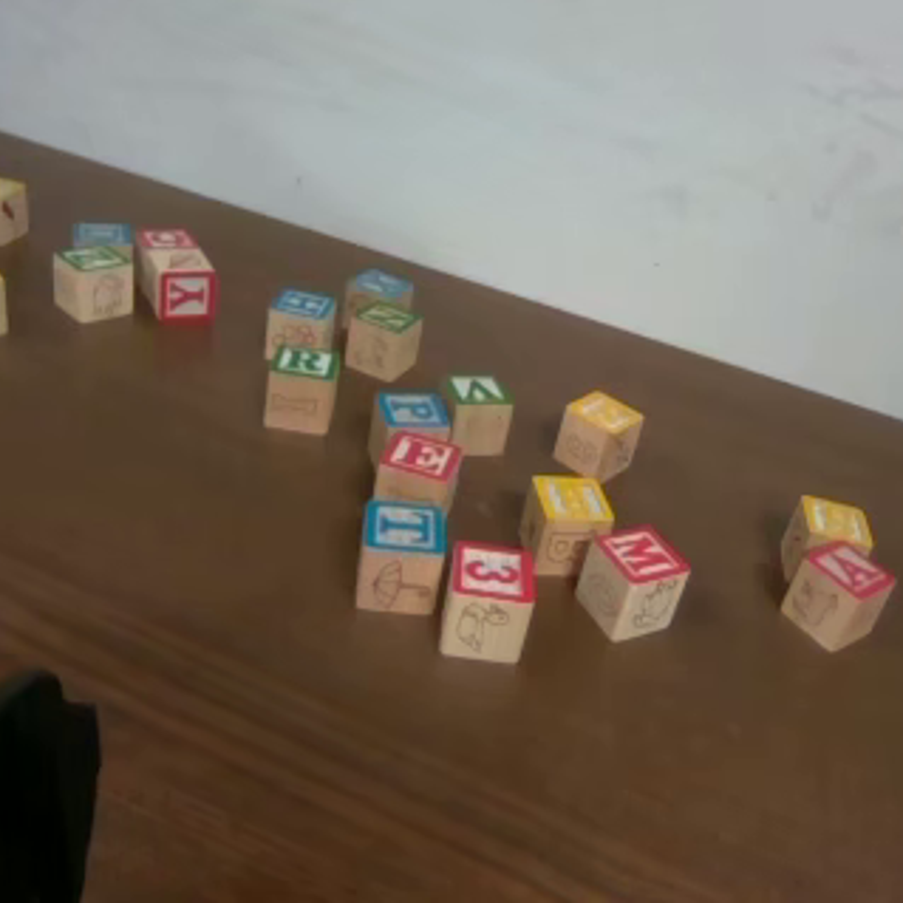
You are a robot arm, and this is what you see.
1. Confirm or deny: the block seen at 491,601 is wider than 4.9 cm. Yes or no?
No
